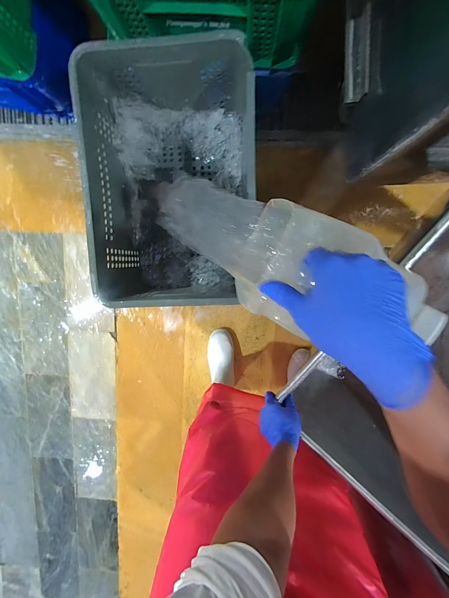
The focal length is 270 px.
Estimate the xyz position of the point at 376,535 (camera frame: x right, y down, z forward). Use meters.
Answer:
(0.370, 0.575, 0.645)

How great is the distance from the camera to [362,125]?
2.182ft

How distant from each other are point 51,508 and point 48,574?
376 millimetres

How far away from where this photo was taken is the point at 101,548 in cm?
126.9

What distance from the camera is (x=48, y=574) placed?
51.54 inches

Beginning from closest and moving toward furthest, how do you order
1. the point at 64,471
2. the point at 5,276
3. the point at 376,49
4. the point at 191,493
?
the point at 191,493 < the point at 376,49 < the point at 5,276 < the point at 64,471

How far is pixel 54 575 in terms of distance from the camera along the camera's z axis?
131.5 centimetres

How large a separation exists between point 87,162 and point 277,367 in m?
0.949

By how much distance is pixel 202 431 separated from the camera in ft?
2.170

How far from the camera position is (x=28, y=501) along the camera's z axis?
1267 mm

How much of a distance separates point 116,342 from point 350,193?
108.4 centimetres

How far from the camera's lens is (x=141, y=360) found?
111.6cm

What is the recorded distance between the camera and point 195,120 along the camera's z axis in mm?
719

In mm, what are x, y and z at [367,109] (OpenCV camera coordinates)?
(345, -458, 641)

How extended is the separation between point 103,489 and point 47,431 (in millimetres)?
371

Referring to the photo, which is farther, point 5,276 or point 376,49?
point 5,276

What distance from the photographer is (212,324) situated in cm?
108.6

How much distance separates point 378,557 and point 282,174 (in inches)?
47.60

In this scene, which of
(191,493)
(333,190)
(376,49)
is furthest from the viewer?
(333,190)

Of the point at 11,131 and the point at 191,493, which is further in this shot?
the point at 11,131

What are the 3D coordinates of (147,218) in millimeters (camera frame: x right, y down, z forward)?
(-226, -236, 781)

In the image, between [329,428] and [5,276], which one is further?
[5,276]

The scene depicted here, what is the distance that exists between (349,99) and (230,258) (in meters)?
0.554
